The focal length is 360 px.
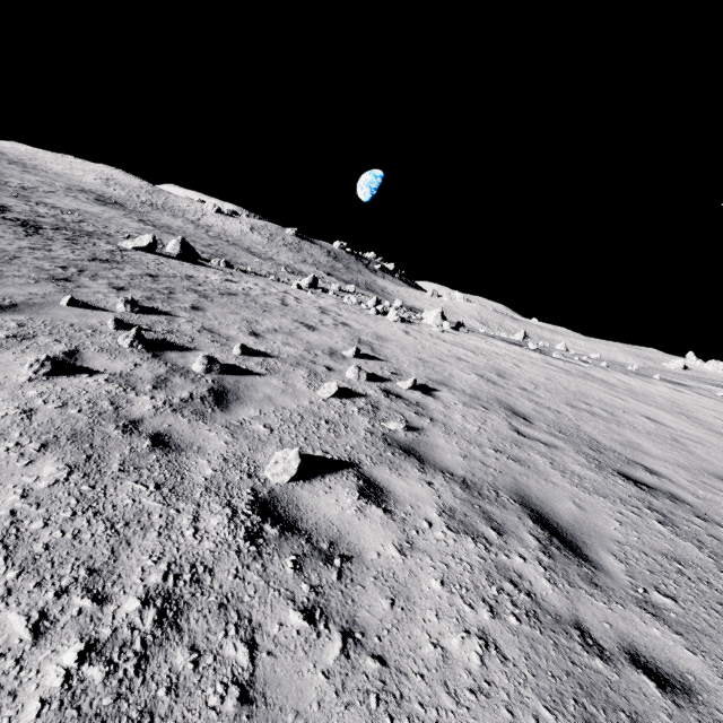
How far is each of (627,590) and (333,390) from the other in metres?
4.08

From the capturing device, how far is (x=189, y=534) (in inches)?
96.0

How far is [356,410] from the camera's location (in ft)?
17.9

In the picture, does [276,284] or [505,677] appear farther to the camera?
[276,284]

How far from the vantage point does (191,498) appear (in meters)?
2.77

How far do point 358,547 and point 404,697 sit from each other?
39.1 inches

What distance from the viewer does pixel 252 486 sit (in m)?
3.11

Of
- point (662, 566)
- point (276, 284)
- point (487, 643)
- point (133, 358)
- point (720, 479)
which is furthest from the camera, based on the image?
point (276, 284)

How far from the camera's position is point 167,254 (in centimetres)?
2355

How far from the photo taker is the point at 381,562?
267cm

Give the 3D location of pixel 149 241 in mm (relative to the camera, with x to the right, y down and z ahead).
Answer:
(-12213, -6937, 20844)

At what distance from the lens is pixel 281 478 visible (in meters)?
3.27

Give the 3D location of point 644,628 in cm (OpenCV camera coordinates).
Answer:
(215, 203, 275)

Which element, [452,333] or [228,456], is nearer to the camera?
[228,456]

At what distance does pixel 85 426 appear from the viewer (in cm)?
328

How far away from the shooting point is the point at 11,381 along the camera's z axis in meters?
3.69

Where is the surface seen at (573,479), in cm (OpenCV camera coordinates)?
(300, 167, 512)

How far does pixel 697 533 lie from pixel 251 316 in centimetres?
1008

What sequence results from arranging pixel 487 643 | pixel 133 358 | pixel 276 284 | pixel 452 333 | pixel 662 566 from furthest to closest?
pixel 276 284 → pixel 452 333 → pixel 133 358 → pixel 662 566 → pixel 487 643

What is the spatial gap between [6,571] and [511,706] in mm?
2768

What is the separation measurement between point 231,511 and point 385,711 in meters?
1.60

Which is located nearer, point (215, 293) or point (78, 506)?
point (78, 506)

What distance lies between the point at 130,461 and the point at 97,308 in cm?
548
